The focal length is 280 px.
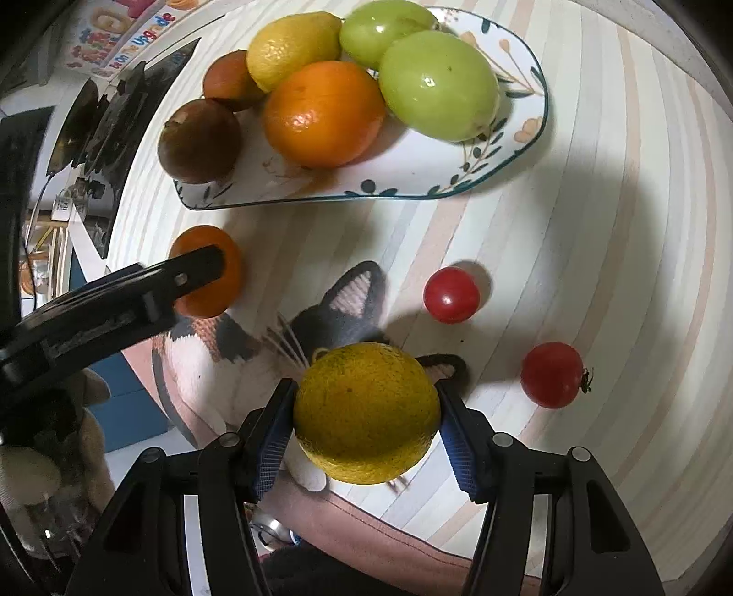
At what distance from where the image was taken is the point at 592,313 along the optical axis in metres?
0.112

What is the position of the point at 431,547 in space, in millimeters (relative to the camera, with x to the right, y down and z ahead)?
(47, 166, 145)

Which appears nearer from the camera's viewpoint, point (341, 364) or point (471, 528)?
point (341, 364)

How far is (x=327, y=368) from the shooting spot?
3.91 inches

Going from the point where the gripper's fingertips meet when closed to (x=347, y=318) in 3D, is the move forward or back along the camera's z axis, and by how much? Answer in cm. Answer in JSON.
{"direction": "forward", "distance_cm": 3.0}

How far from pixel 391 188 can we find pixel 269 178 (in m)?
0.090

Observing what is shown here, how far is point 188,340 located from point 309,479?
0.508ft

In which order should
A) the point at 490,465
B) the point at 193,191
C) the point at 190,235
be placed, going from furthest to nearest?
the point at 193,191 > the point at 190,235 > the point at 490,465

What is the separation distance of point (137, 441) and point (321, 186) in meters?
1.876

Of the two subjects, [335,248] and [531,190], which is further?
[335,248]

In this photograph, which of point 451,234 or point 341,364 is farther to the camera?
point 451,234

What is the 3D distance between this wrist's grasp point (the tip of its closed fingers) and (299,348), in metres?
0.061

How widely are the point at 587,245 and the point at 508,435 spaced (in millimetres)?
109

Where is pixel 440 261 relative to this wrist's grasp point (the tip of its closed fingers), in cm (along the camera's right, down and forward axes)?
(3.7, -6.2, 1.1)

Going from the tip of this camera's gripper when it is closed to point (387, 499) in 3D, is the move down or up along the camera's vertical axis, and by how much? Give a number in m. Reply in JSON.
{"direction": "down", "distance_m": 0.086}

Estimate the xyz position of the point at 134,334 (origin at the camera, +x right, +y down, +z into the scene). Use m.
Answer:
(-0.084, 0.008, 0.078)

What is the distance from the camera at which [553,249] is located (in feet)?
0.387

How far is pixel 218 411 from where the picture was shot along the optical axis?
0.206 m

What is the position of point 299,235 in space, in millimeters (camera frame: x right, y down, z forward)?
(-40, -48, 168)

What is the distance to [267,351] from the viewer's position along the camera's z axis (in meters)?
0.181

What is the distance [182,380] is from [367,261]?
209 millimetres

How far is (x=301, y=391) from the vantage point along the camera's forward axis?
0.329 feet

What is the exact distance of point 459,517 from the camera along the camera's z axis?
13.9 cm

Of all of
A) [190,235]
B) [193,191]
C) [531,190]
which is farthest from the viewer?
[193,191]

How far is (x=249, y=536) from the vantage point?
0.043m

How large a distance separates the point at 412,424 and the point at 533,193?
12.7 cm

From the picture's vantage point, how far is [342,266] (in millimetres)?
159
